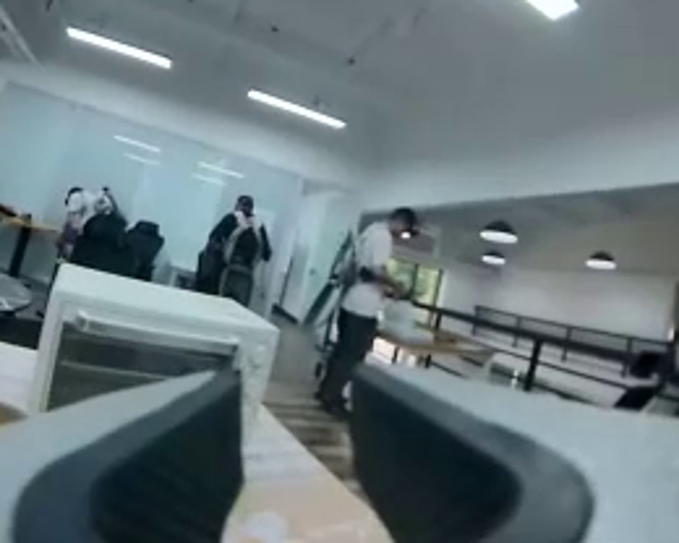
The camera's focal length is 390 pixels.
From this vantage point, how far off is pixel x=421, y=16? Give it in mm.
3311 millimeters.
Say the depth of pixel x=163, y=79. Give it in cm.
430.5 centimeters.
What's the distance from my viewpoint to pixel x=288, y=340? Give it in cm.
537.9 centimeters.
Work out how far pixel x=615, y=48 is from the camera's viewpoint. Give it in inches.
107.1 inches.
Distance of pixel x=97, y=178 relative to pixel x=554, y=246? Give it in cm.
739.6 centimeters.
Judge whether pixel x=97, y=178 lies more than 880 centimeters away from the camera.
Nope.
